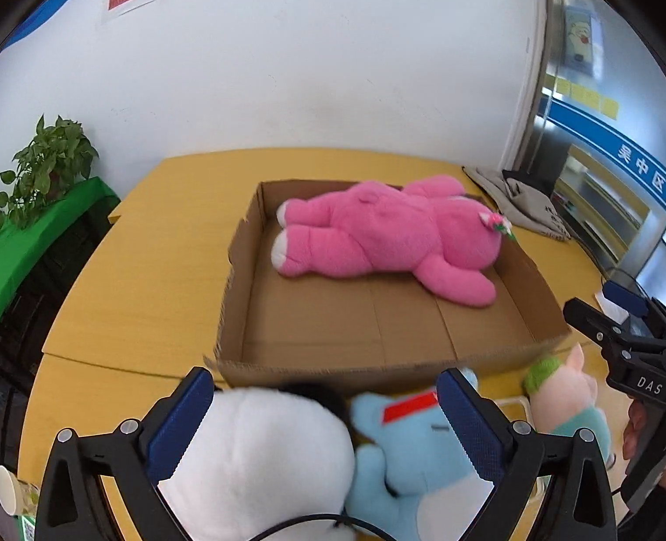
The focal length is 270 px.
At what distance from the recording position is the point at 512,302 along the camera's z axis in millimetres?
389

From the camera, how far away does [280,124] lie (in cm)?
77.2

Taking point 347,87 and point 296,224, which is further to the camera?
point 347,87

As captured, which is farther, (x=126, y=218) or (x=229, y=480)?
(x=126, y=218)

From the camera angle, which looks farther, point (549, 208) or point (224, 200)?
point (549, 208)

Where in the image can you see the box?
(242,268)

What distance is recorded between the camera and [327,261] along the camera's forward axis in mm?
362

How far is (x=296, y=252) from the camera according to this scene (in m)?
0.357

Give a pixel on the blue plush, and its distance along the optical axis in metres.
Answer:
(413, 448), 0.167 metres

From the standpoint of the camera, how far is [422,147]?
0.860m

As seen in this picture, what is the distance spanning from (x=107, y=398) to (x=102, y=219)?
1.012 metres

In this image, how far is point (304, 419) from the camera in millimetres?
161

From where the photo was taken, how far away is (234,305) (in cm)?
27.9

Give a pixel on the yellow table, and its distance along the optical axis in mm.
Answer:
[154, 268], 383 mm

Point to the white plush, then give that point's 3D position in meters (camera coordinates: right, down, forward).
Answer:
[259,461], at (-0.043, 0.111, 0.125)

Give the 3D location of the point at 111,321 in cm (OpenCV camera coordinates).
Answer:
(-32.9, 6.9, 29.7)

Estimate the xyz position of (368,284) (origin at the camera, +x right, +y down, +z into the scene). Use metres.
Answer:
(0.050, 0.019, 0.386)

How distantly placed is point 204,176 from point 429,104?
746 mm

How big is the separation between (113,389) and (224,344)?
7.32 inches

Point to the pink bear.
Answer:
(386, 233)

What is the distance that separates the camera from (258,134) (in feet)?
2.578

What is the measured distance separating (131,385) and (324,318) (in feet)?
0.871
